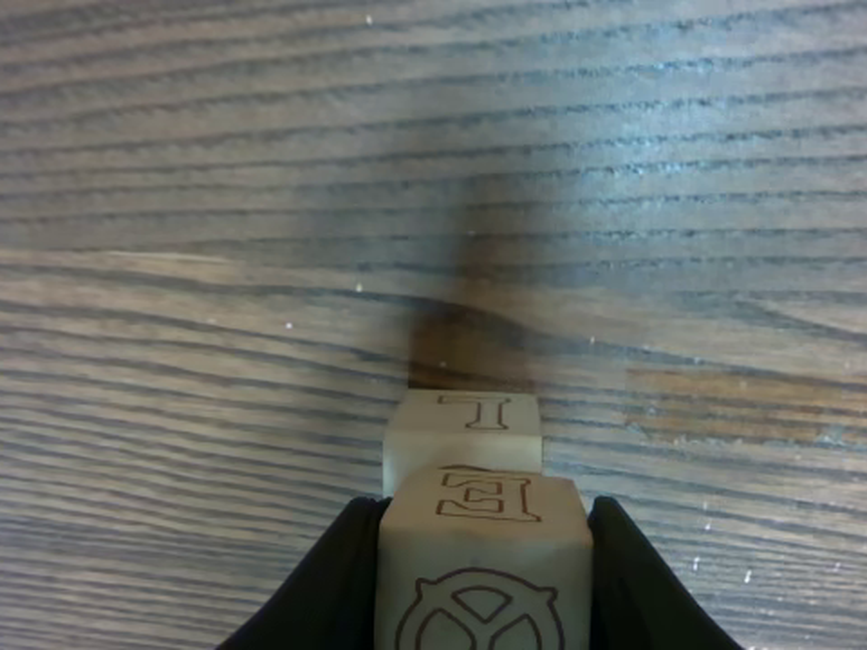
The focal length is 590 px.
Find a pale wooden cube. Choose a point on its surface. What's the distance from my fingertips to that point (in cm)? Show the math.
Where the fingertips would meet: pixel (461, 534), depth ~ 9.5 cm
Pale wooden cube: pixel (484, 538), depth ~ 7.8 cm
Forward = object depth - fingertip depth = 7.8 - 9.5 = -1.7 cm
Right of the fingertips ~ 0.3 cm
Down from the fingertips ~ -0.6 cm
Straight-line distance = sqrt(forward**2 + right**2 + down**2) = sqrt((-1.7)**2 + 0.3**2 + (-0.6)**2) = 1.8 cm
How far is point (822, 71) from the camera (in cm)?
12.1
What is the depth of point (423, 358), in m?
0.14
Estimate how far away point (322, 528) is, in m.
0.15
